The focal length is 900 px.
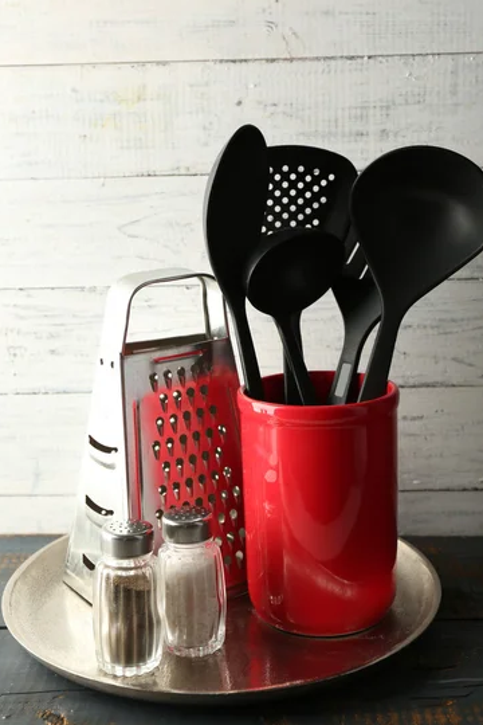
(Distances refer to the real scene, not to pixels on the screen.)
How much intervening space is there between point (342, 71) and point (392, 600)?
551 mm

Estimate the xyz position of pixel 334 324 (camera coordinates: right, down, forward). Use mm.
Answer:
(106, -43, 1024)

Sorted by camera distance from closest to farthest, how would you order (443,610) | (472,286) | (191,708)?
(191,708) → (443,610) → (472,286)

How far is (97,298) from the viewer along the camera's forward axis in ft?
3.38

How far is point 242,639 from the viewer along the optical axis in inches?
30.7

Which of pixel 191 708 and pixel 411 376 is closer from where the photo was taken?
pixel 191 708

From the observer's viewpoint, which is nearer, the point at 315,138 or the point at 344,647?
the point at 344,647

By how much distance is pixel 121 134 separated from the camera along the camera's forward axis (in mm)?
991

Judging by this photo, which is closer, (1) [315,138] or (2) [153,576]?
(2) [153,576]

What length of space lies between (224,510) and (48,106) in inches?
18.9

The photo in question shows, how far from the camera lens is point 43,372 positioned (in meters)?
1.05

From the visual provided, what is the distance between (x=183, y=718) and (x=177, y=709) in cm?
1

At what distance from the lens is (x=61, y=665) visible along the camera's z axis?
73 cm

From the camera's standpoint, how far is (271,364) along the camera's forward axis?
1037 mm

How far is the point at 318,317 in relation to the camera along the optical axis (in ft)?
3.36

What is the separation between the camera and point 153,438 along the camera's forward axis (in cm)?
83

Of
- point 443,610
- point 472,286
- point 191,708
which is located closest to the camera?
point 191,708

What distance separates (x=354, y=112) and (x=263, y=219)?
250mm

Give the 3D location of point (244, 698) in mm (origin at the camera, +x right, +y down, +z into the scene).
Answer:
(3, 252, 678)

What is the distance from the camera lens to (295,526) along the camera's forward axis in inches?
30.1

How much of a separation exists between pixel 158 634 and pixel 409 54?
2.12ft

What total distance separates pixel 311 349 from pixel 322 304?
0.18ft

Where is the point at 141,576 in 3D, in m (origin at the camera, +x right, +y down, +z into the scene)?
(-0.08, 0.17, 0.73)
